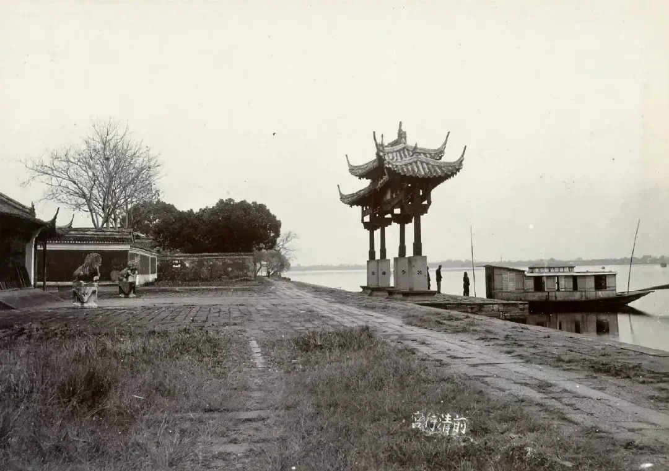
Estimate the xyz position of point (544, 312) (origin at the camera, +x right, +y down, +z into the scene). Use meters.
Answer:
(11.61, 4.28, 27.55)

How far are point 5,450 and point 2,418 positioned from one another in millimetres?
342

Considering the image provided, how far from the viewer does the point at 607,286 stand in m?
28.7

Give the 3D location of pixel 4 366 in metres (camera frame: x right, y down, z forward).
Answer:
(-2.92, 1.16, 4.41)

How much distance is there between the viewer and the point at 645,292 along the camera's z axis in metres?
28.3

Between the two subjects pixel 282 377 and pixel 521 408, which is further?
pixel 282 377

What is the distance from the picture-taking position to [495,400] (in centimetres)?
376

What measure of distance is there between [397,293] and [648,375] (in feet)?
39.8

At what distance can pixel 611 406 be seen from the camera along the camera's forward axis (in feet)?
11.9

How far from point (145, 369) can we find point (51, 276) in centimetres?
2364

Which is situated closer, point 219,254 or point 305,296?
point 305,296

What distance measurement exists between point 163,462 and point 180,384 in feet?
4.91

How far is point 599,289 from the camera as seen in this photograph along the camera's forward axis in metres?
28.5

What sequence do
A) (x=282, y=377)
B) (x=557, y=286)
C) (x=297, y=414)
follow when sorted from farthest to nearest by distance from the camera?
1. (x=557, y=286)
2. (x=282, y=377)
3. (x=297, y=414)

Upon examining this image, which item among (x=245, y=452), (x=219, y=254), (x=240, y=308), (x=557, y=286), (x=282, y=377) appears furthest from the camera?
(x=219, y=254)

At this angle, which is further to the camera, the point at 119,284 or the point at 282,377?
the point at 119,284

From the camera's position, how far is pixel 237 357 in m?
5.67

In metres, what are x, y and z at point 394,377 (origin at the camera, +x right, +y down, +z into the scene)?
(0.52, 1.25, 4.38)

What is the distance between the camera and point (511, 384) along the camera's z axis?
14.3ft

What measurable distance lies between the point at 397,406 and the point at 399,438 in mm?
579

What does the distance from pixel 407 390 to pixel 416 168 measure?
12639 mm

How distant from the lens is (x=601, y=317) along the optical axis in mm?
26078

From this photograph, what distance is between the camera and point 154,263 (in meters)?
34.1
